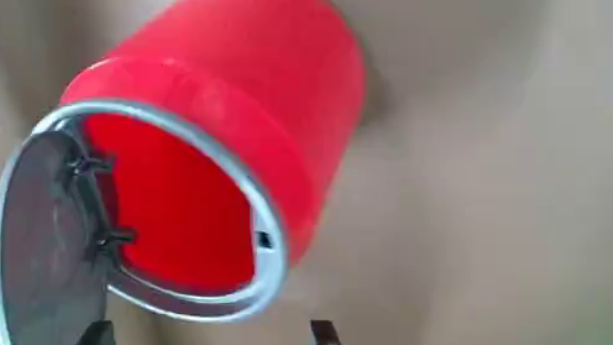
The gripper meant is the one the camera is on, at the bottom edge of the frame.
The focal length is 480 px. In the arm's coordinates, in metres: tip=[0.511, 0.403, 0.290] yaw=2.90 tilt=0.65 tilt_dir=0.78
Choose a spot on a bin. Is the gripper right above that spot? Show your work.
Bin: at (216, 134)
Going straight down, the gripper lands at: (369, 21)
Gap right in the image ≈ -0.041 m
Gap up in the image ≈ 0.009 m (measured parallel to the ground, though from here the point appears below the landing spot)
Image right, in the arm's axes = (cos(yaw), sin(yaw)) = (cos(2.90), sin(2.90)) = (-0.971, 0.239)
Image up, in the arm's axes = (-sin(yaw), cos(yaw)) = (-0.239, -0.971)
Move = gap right × image right + gap up × image up = -0.041 × (-0.971, 0.239) + 0.009 × (-0.239, -0.971) = (0.038, -0.019) m
New position = tip + move = (0.511, 0.403) + (0.038, -0.019) = (0.549, 0.384) m
Length of the move = √(0.038² + (-0.019)²) = 0.042 m
Lined up (within 0.02 m)? 0.042 ≥ 0.02, so no
